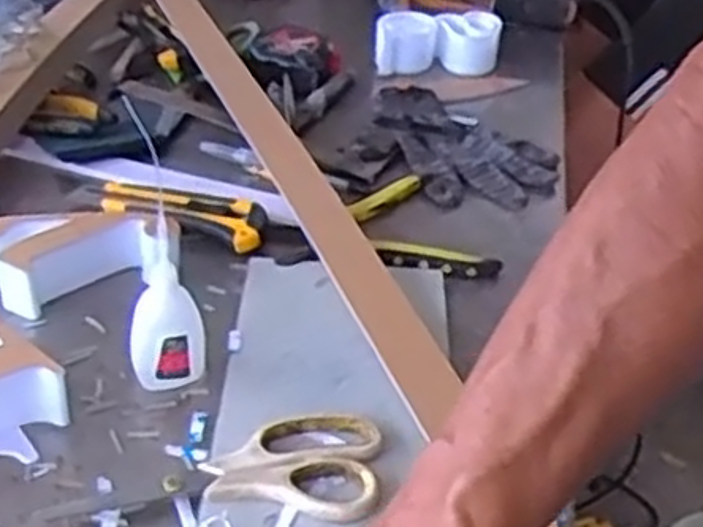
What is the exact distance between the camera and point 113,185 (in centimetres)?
80.5

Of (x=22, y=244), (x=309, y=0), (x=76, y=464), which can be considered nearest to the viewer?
(x=76, y=464)

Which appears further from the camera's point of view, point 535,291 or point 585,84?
point 585,84

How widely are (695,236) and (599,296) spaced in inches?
1.49

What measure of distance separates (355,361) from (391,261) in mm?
117

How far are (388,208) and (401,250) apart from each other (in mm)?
73

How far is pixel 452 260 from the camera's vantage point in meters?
0.77

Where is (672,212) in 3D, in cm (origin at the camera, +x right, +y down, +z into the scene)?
(10.9, -1.7, 37.2)

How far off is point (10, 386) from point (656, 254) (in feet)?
1.19

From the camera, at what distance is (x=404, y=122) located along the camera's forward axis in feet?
3.08

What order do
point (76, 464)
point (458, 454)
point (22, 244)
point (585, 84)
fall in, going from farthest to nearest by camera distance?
point (585, 84) > point (22, 244) > point (76, 464) > point (458, 454)

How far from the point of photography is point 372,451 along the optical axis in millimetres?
590

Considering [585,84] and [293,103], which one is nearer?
[293,103]

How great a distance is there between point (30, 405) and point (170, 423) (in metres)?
0.08

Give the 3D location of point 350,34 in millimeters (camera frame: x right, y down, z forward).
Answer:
(-1, -272, 1259)

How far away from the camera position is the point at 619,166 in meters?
0.39

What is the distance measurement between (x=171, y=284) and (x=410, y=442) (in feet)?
0.54

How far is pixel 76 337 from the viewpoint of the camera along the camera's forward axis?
0.68 m

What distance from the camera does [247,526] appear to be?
21.46 inches

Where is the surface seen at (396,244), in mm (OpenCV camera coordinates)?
(33, -14, 776)

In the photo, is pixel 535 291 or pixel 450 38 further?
pixel 450 38

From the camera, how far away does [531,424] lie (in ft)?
1.20

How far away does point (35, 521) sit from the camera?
0.54 meters
